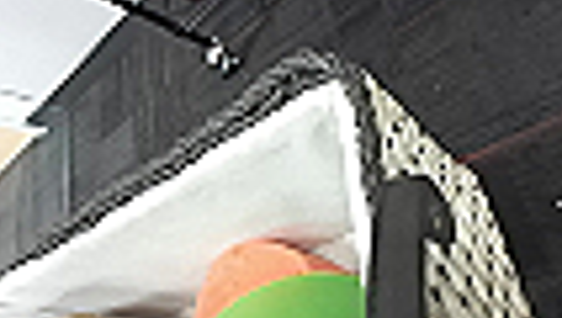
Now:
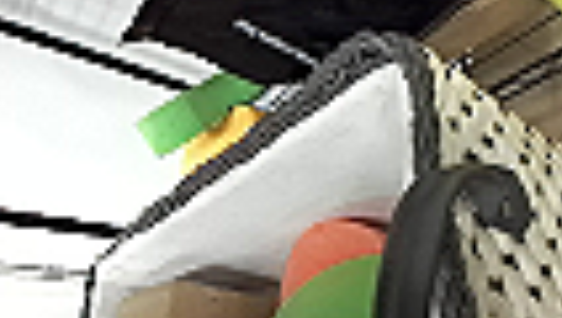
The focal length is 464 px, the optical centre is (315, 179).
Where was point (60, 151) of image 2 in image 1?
out of view
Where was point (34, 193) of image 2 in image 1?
out of view
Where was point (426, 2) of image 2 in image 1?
out of view
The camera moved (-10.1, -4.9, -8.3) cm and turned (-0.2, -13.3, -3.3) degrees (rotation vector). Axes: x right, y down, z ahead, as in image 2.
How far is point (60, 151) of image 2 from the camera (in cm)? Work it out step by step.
Same point in image 1: out of view, so can't triangulate
Depth ≈ 118.9 cm
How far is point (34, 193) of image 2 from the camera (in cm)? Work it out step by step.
Same point in image 1: out of view, so can't triangulate
Depth ≈ 135.6 cm
